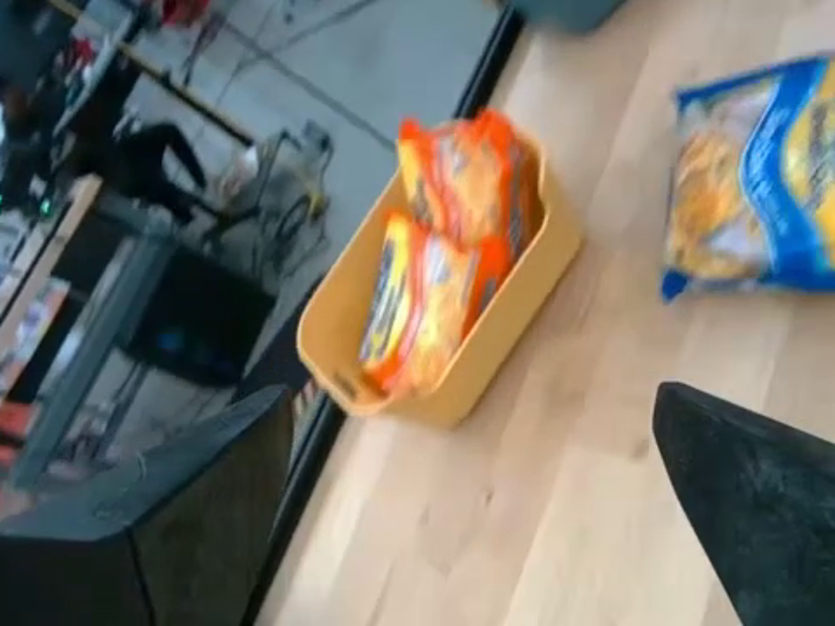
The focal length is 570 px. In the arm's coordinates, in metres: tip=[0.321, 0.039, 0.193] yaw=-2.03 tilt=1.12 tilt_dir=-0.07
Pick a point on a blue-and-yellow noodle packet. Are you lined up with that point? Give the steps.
Blue-and-yellow noodle packet: at (795, 193)
Where the gripper would land if it went straight down: (750, 584)
Offset right in the picture ~ 0.079 m
Offset up in the picture ~ 0.160 m
Picture right, in the arm's axes = (cos(yaw), sin(yaw)) = (cos(-2.03), sin(-2.03)) = (-0.443, -0.896)
Picture up, in the arm's axes = (-sin(yaw), cos(yaw)) = (0.896, -0.443)
Move = offset right * picture right + offset up * picture up = 0.079 * (-0.443, -0.896) + 0.160 * (0.896, -0.443) = (0.108, -0.142) m
Target = tip + move = (0.321, 0.039) + (0.108, -0.142) = (0.429, -0.103) m
Distance to move = sqrt(0.108**2 + (-0.142)**2) = 0.178 m
Lined up (within 0.02 m)? 0.178 >= 0.02, so no
